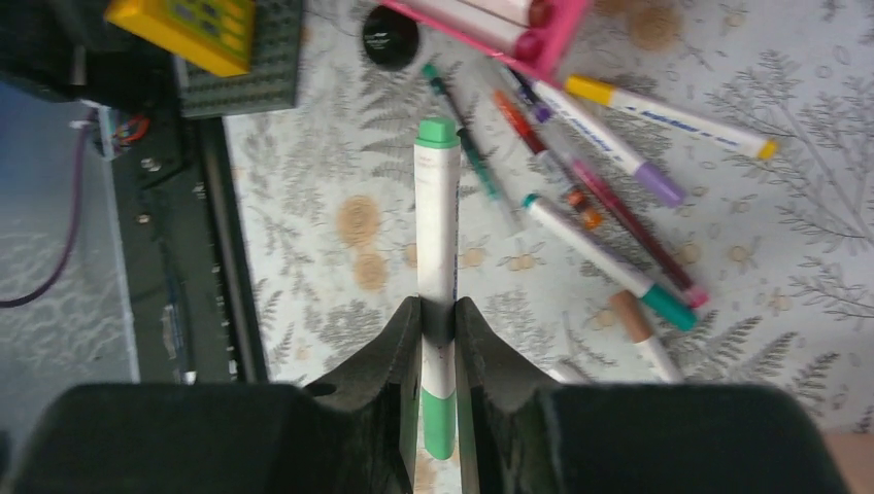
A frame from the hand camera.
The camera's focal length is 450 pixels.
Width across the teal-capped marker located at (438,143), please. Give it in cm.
1.1cm

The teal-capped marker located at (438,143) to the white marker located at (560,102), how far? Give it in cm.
19.4cm

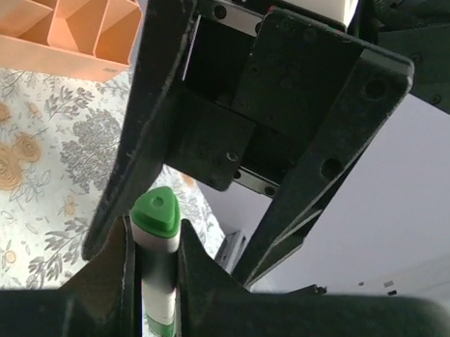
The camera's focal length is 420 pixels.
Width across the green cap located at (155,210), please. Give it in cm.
1.3cm

